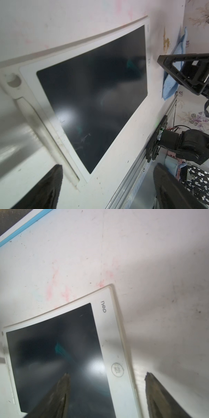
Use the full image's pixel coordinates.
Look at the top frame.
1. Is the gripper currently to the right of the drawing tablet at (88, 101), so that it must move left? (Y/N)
Y
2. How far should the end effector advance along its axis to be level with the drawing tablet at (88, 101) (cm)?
6.6 cm
